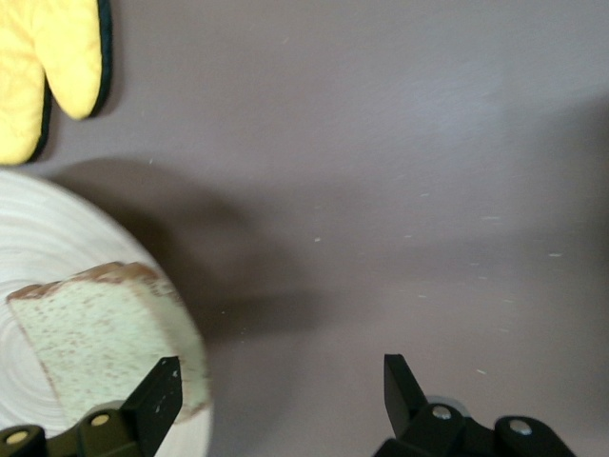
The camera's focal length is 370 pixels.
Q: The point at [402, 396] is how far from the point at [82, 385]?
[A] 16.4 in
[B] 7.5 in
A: B
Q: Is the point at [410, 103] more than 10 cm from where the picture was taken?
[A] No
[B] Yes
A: B
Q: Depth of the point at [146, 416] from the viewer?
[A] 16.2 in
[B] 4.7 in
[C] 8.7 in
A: B
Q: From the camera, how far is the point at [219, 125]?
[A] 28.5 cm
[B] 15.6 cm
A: A
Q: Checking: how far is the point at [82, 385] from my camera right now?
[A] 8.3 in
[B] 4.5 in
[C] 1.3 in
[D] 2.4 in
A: A
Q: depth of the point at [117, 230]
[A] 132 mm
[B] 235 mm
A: B
